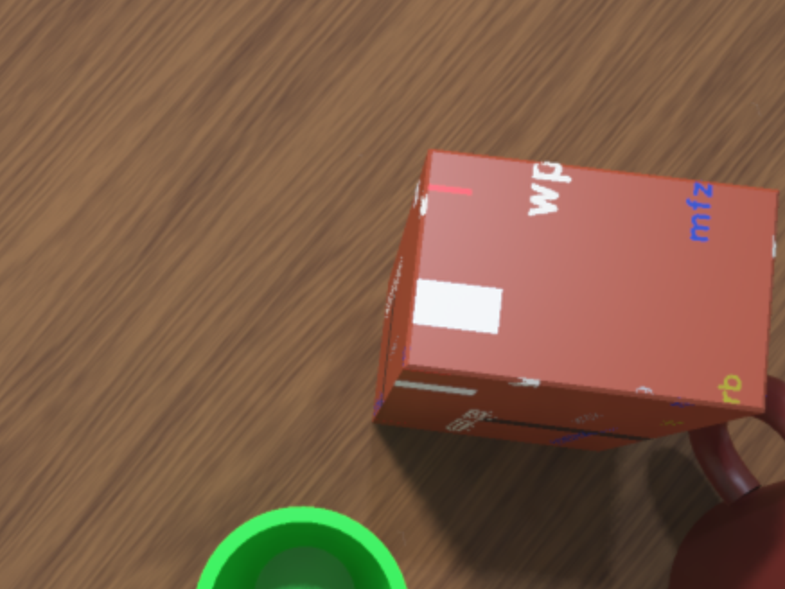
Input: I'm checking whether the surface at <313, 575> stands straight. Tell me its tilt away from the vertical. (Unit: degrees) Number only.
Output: 90
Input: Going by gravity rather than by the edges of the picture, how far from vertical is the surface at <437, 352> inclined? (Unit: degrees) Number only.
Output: 90
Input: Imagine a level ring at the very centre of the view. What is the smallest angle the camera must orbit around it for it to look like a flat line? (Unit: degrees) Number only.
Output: 78
